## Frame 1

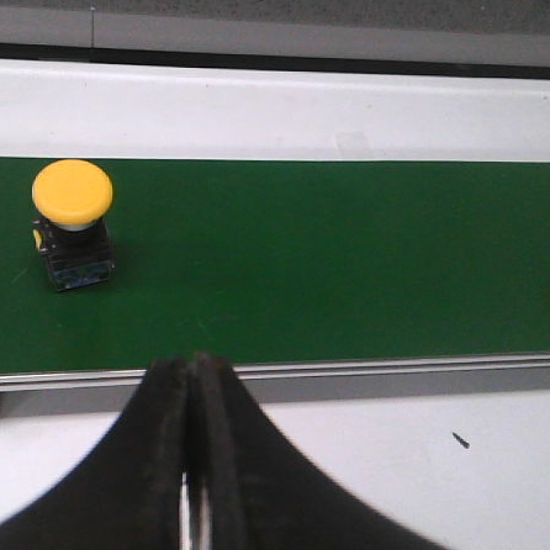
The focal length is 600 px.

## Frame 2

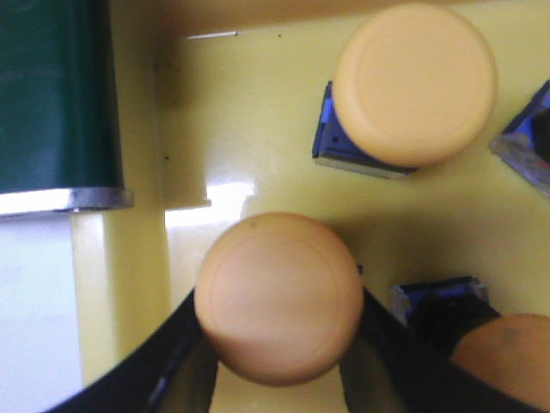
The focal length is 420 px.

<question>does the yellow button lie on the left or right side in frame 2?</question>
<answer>Right.</answer>
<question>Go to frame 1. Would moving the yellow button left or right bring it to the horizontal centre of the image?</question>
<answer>Right.</answer>
